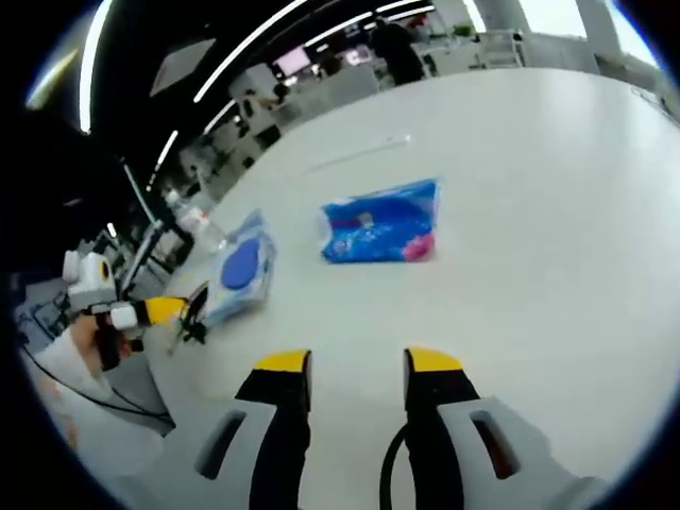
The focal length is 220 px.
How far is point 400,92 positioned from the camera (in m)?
0.629

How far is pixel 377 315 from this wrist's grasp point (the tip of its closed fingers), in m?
0.056

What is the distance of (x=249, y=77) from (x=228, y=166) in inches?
71.69

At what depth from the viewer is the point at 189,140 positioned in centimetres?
325.5

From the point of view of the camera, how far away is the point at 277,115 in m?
2.396

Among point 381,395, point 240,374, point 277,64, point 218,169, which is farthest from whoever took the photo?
point 218,169

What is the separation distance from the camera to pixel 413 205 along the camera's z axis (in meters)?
0.213

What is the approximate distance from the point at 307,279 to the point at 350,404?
14.5cm

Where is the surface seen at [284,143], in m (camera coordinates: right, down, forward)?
(-0.288, -0.449, 0.852)

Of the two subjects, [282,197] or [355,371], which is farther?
[282,197]

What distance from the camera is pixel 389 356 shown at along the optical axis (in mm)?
154

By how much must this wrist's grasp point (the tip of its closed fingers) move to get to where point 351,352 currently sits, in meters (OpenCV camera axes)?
(-0.012, 0.029, 0.043)

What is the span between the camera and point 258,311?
255 millimetres

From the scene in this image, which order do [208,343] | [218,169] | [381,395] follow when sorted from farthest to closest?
[218,169] > [208,343] > [381,395]

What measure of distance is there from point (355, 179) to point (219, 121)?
4.546m

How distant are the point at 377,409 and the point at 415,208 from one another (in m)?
0.180

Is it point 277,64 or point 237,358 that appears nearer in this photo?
point 237,358

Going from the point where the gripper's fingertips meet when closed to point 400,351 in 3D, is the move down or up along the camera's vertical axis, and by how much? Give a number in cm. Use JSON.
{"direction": "down", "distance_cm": 2.1}

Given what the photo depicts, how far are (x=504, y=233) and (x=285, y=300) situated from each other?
23.8cm

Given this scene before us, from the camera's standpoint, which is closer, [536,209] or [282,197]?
[536,209]

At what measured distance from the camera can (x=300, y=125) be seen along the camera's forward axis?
3.261ft

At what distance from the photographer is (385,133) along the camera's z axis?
423mm

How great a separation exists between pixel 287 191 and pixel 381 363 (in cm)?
39.6

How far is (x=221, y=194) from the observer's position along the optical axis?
155.51 inches

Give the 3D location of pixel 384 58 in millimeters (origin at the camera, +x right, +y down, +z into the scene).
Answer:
(378, -2248, 1923)

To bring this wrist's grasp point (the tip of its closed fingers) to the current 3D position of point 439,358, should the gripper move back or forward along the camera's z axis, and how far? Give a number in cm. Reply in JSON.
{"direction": "back", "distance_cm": 4.3}

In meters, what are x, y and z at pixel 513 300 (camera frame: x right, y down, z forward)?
(0.120, 0.037, 0.132)
